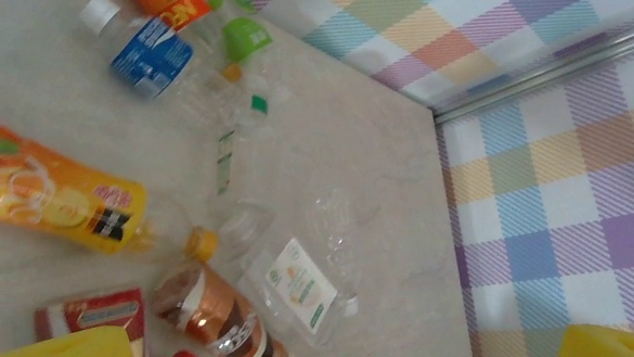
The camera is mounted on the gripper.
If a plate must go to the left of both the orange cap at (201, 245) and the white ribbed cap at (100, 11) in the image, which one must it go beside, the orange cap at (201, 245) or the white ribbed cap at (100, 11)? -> The white ribbed cap
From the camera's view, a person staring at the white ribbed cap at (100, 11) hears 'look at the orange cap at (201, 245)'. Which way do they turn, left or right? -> Right
